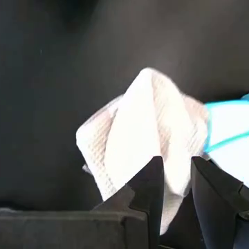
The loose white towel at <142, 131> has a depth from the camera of 30.1 centimetres.
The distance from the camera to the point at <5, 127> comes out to 33.6 centimetres.
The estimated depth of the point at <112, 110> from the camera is 32.7 centimetres.
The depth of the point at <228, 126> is 27.1 centimetres.
